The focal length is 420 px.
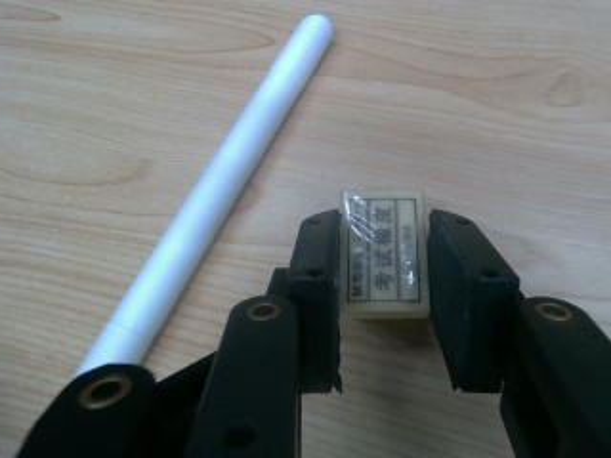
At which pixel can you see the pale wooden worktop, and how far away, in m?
(608, 144), 0.119 m

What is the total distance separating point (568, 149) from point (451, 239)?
0.07m

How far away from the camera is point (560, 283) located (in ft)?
0.35

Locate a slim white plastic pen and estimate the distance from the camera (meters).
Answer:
(216, 187), 0.127 meters

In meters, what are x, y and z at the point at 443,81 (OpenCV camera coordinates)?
(0.048, -0.051, 0.138)

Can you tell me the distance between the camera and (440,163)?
127 mm

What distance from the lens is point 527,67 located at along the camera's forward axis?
135 millimetres

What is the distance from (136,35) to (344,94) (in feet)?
0.30

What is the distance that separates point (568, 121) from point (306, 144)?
0.277 ft

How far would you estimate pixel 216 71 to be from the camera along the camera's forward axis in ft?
0.52

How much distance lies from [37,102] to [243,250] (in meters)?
0.11

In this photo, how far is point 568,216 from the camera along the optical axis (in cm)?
11.3

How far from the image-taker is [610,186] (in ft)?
0.38

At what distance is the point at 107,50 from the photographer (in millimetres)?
173

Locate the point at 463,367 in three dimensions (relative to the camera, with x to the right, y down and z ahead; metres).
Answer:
(0.029, 0.026, 0.075)

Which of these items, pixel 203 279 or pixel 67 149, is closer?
pixel 203 279

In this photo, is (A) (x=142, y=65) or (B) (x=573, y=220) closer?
(B) (x=573, y=220)

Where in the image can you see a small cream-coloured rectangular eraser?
(382, 252)

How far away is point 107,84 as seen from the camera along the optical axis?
0.17 metres

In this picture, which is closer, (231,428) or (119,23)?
(231,428)
